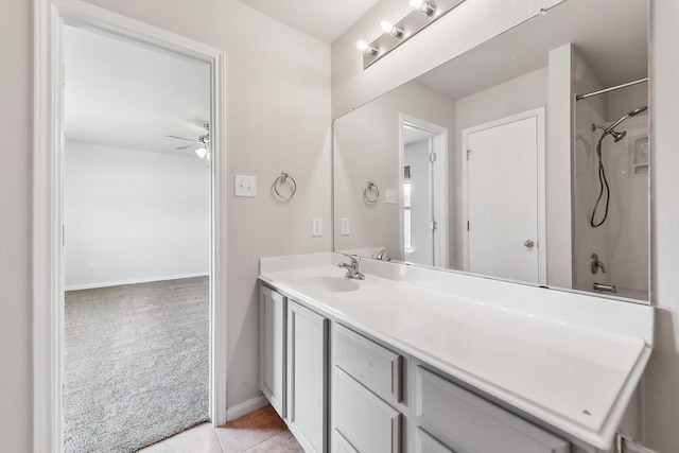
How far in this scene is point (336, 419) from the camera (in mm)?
1025

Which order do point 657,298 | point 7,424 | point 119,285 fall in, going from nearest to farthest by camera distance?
point 657,298
point 7,424
point 119,285

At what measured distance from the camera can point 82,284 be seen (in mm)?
4422

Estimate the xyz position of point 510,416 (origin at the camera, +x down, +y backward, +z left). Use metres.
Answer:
(0.39, -0.56, -0.35)

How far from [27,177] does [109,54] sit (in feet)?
5.03

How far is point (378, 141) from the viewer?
169 cm

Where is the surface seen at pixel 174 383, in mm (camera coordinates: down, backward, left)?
(1083, -1849, 1138)

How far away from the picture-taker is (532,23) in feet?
3.20

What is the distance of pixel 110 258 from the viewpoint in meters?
4.63

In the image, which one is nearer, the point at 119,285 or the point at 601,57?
the point at 601,57

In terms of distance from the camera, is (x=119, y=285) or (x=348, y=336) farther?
(x=119, y=285)

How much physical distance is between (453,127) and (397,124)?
0.38 meters

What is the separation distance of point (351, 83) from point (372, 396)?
1757 mm

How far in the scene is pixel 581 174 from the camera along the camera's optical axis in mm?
875

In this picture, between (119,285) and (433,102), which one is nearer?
(433,102)

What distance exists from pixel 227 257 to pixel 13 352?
33.5 inches

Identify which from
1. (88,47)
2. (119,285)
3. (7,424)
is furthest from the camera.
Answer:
(119,285)

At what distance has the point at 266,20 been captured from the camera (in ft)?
5.44

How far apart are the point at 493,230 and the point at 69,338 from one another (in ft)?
11.9

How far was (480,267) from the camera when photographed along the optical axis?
3.76 feet

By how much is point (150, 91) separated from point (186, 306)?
2.51 metres

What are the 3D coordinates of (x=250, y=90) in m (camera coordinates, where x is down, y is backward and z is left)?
(-0.81, -1.60, 0.53)

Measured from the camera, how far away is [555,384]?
559 millimetres
